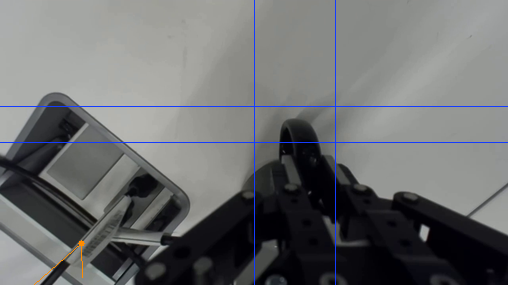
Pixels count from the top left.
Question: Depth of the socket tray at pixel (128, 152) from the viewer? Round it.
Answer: ~0.26 m

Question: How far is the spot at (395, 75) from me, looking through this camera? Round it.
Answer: ~0.23 m

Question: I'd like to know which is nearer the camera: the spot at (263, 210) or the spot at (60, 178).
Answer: the spot at (263, 210)

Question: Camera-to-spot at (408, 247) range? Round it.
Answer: ~0.09 m

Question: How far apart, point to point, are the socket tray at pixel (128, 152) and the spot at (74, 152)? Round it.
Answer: ~0.06 m

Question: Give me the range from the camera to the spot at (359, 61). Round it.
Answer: ~0.23 m

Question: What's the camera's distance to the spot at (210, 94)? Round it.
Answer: ~0.24 m

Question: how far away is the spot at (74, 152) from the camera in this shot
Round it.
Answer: ~0.28 m

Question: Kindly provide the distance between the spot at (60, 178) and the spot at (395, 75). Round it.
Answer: ~0.32 m

